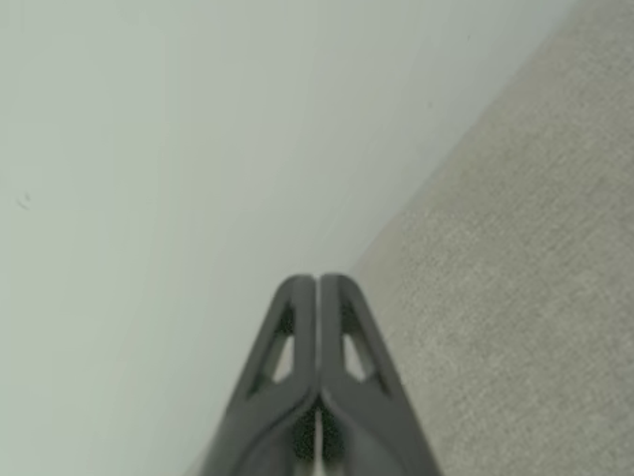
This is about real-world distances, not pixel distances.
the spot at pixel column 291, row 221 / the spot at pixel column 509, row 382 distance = 442 mm
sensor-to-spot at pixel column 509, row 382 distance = 251 mm
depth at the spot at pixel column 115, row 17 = 537 mm
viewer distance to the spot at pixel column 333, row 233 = 694 mm
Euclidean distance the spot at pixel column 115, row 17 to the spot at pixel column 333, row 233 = 293 mm
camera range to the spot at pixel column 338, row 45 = 581 mm
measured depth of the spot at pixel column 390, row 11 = 580 mm
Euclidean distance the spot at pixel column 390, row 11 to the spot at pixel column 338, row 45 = 53 mm
